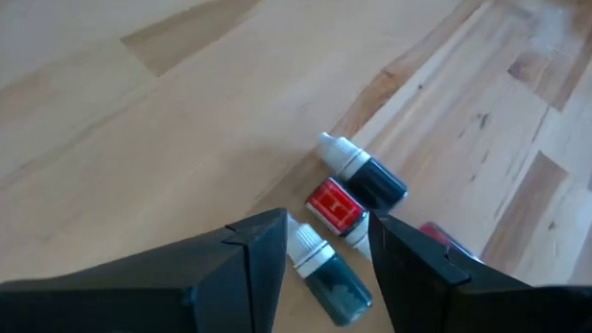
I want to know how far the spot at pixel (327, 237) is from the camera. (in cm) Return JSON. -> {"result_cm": 14.3}
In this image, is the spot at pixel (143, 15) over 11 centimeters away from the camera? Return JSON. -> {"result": true}
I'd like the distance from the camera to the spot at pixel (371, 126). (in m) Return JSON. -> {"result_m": 0.171}
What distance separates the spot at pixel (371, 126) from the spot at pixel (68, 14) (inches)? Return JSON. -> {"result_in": 6.8}
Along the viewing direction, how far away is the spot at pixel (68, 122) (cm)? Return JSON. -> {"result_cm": 14.4}
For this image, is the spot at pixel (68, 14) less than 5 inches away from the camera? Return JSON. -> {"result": false}
